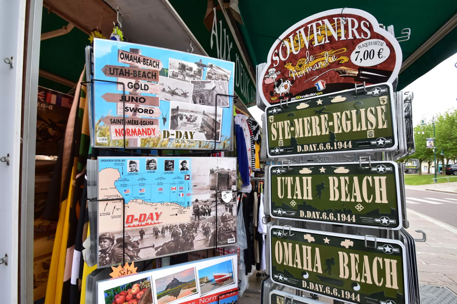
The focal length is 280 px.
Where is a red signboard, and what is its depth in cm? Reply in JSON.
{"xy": [329, 56], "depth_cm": 65.7}
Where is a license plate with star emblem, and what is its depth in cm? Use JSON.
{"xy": [337, 194], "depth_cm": 59.5}
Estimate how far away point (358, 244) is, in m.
0.571
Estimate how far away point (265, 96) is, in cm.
73.1
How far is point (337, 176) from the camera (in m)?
0.598
